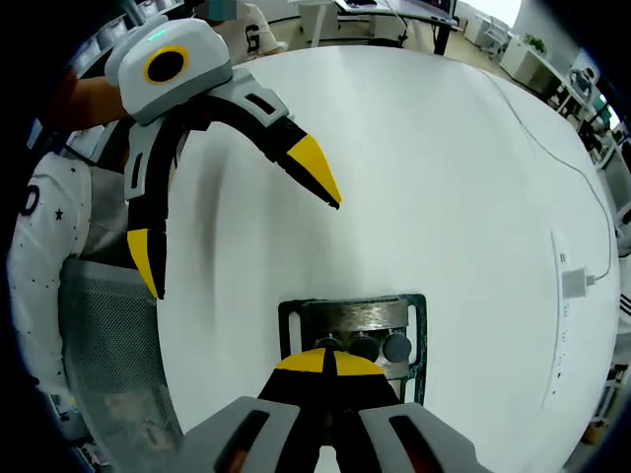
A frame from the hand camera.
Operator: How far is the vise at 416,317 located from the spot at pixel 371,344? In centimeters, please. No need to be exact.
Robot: 8
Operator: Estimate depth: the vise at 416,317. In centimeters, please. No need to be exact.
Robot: 18
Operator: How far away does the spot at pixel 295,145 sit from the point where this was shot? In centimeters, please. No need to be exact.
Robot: 12
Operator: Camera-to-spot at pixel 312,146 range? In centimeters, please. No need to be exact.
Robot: 12
